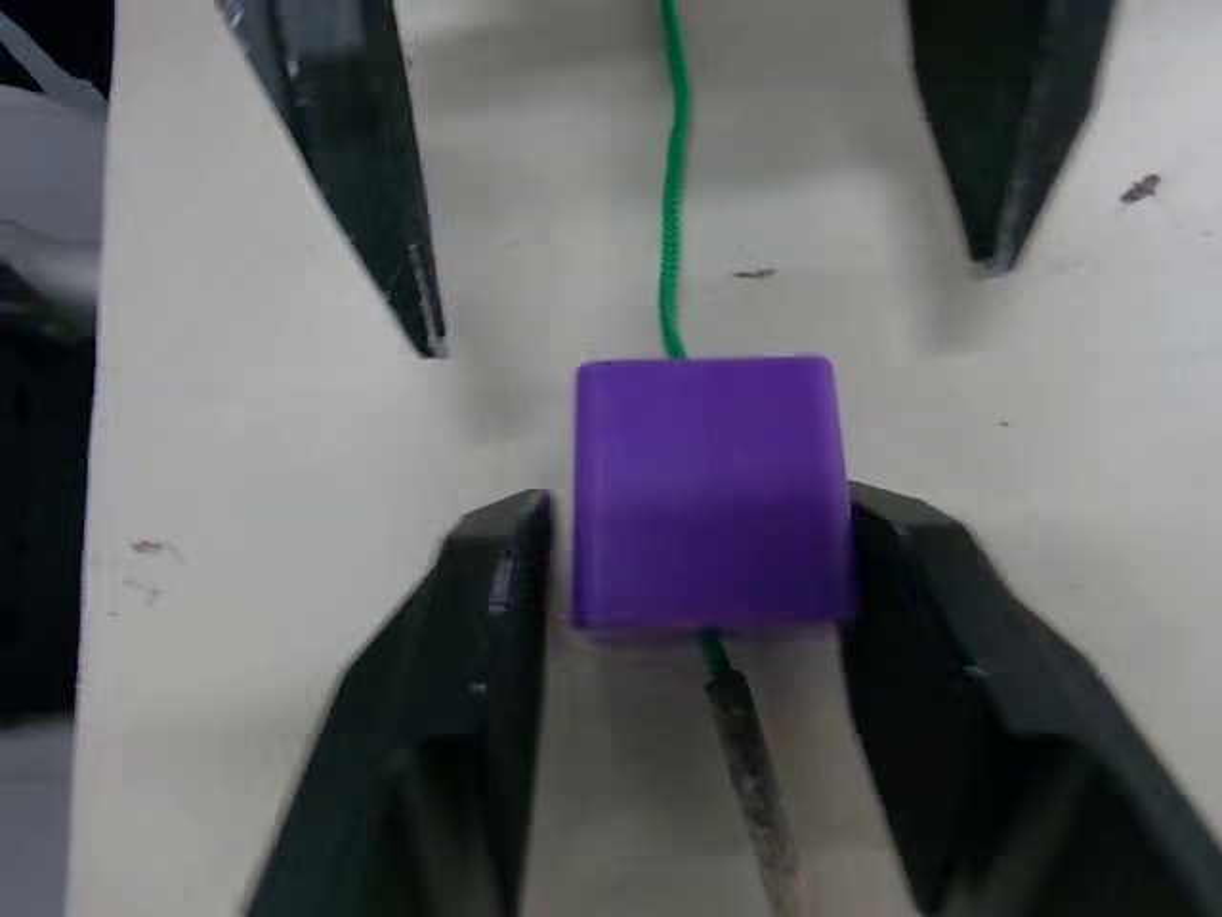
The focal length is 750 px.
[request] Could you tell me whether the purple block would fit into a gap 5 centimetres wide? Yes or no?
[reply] Yes
